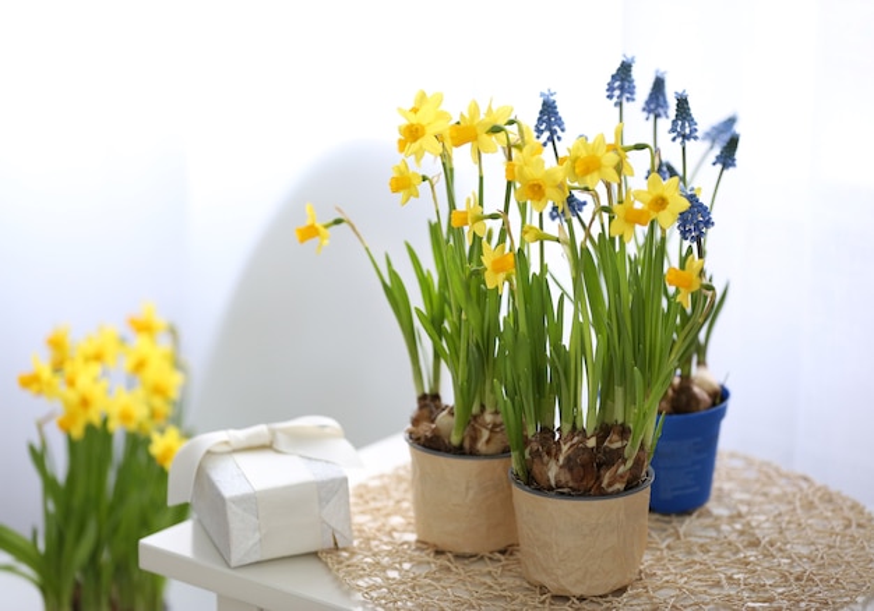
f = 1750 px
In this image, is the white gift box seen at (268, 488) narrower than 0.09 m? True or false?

false

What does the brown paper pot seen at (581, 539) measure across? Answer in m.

0.09 m

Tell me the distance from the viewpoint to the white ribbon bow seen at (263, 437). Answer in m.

1.40 m

